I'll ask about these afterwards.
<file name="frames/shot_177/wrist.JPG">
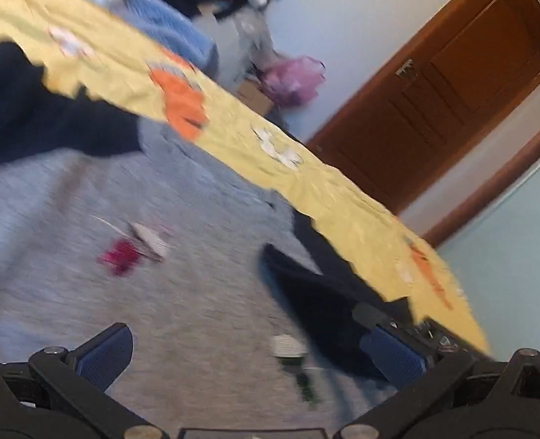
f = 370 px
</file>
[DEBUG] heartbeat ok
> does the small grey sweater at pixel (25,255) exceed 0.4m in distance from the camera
No
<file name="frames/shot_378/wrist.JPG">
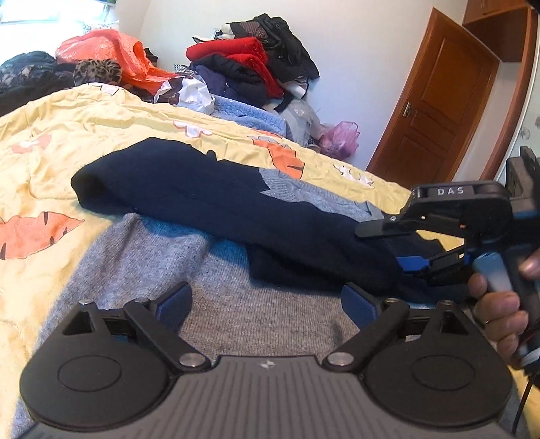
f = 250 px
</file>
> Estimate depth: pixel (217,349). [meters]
Approximately 0.12m
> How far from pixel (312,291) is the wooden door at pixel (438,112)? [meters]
Approximately 2.46m
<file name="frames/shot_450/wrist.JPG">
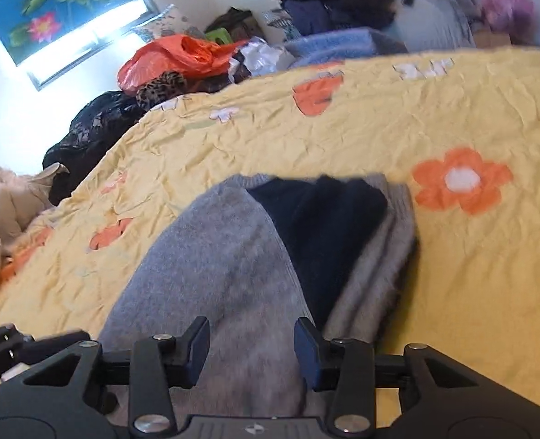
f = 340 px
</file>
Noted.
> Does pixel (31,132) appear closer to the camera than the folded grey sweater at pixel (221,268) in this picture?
No
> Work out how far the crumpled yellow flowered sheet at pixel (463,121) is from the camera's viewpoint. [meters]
Approximately 0.33m
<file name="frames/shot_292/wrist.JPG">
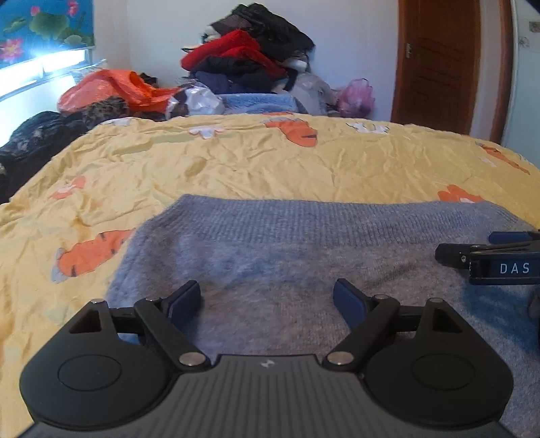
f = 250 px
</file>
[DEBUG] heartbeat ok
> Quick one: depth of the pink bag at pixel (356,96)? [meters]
Approximately 1.66m
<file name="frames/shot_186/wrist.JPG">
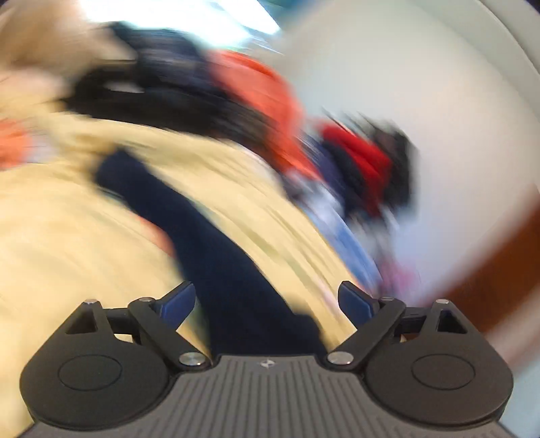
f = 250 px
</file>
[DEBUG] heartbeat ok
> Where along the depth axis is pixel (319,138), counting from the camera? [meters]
Approximately 1.61m
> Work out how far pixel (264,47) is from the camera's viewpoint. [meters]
Approximately 1.62m
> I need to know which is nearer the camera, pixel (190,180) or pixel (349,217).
Pixel (190,180)
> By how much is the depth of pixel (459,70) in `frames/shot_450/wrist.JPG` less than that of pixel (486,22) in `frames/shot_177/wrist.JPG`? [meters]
1.43m
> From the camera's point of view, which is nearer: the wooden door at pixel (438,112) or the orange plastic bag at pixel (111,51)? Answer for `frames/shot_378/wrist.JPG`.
The orange plastic bag
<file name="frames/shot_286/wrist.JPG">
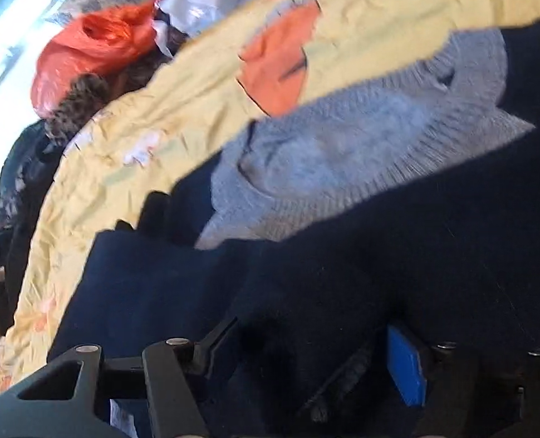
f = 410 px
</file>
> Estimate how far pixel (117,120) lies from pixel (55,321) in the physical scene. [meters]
Approximately 0.30m
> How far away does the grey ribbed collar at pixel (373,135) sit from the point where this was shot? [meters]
Approximately 0.21m
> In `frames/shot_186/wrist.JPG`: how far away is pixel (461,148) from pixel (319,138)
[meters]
Approximately 1.35m
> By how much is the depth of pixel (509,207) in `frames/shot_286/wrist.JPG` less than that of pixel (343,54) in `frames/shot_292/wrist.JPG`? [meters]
1.59m
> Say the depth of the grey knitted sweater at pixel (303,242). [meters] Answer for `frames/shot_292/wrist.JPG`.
Approximately 0.19m
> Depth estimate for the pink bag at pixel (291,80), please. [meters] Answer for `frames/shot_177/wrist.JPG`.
Approximately 1.88m
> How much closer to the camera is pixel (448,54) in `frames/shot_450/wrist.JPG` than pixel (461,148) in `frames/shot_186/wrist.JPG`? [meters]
1.15m
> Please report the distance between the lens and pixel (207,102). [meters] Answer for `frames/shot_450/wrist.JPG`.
Approximately 0.71m
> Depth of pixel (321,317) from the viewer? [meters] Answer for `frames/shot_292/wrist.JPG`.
Approximately 0.14m
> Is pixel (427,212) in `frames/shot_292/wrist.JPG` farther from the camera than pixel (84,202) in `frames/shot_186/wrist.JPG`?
Yes
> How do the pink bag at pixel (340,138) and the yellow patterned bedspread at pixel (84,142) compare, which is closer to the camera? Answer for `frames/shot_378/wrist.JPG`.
The yellow patterned bedspread
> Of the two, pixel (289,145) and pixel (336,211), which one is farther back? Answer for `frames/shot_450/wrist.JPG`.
Pixel (289,145)
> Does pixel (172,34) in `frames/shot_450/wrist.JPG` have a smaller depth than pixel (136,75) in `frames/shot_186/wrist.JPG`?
No
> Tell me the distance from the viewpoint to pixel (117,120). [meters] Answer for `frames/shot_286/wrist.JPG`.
Approximately 0.56m
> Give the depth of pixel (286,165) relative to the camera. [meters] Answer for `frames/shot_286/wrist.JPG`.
Approximately 0.25m
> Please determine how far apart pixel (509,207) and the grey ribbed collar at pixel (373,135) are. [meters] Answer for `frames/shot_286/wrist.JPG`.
Approximately 0.09m
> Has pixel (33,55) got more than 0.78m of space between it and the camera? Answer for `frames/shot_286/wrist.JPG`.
Yes
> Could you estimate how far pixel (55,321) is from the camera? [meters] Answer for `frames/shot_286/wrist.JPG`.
Approximately 0.40m
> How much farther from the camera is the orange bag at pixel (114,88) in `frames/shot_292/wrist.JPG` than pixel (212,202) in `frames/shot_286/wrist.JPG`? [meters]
0.36m
